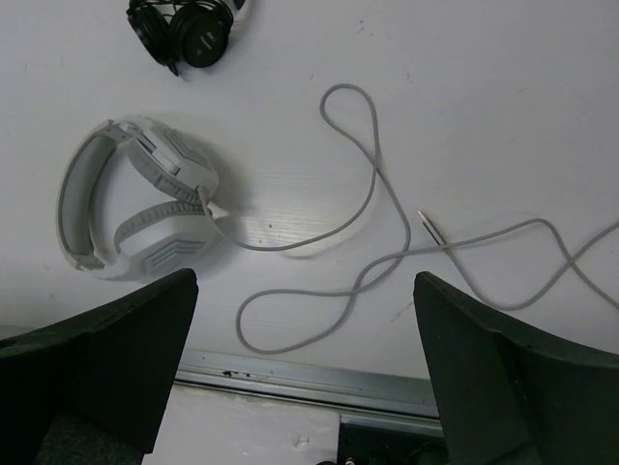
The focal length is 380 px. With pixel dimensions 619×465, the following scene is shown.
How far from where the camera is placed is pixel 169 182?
0.387 meters

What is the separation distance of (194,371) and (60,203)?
0.881 ft

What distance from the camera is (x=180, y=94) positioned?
49.8 centimetres

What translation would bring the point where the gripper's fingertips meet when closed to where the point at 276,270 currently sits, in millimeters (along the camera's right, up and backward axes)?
(-44, -29, -301)

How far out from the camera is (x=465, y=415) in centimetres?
9.7

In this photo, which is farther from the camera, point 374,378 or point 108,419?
point 374,378

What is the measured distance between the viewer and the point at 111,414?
0.090m

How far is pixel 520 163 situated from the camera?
0.407m

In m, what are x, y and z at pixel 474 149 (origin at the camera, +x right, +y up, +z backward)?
(0.173, 0.088, -0.418)

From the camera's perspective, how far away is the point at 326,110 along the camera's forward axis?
0.456m

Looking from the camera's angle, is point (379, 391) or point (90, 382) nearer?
point (90, 382)

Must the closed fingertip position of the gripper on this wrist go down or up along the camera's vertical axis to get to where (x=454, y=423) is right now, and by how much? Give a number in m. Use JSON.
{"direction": "down", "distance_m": 0.035}

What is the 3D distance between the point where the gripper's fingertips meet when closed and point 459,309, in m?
0.065

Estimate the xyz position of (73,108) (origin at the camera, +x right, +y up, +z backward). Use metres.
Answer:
(-0.346, 0.172, -0.531)

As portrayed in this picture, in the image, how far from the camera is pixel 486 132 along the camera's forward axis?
41.7 centimetres

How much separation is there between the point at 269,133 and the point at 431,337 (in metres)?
0.388

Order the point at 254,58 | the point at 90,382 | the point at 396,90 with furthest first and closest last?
the point at 254,58, the point at 396,90, the point at 90,382

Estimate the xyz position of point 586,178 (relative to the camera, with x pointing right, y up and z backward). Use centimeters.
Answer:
(28.1, 5.3, -39.3)

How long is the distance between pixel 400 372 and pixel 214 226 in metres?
0.259

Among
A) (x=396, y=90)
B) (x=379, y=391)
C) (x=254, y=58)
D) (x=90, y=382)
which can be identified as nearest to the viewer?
(x=90, y=382)

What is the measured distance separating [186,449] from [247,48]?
49.9 centimetres

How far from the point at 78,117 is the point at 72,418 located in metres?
0.569

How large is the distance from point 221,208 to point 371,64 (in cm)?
25.2

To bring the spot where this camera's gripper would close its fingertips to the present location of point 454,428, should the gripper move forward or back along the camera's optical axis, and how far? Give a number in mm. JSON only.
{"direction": "back", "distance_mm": 44}

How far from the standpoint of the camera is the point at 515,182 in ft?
1.332

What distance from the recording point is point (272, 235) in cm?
45.5

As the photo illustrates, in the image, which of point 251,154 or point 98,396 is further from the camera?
point 251,154
